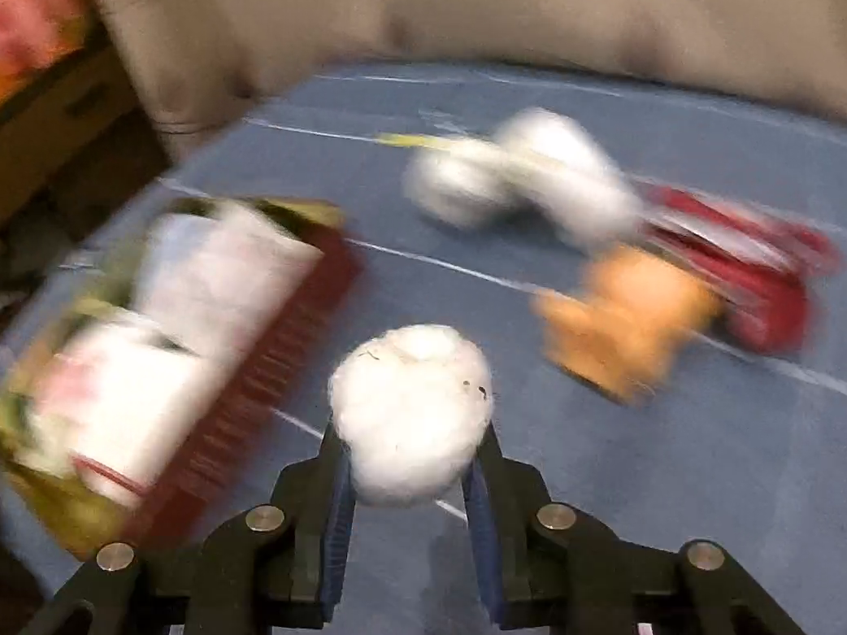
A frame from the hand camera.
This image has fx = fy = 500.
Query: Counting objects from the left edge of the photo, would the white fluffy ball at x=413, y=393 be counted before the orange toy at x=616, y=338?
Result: yes
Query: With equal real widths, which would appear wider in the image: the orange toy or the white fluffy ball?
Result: the white fluffy ball
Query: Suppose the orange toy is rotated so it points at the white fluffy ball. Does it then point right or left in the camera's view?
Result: left
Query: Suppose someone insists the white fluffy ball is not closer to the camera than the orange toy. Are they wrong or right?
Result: wrong
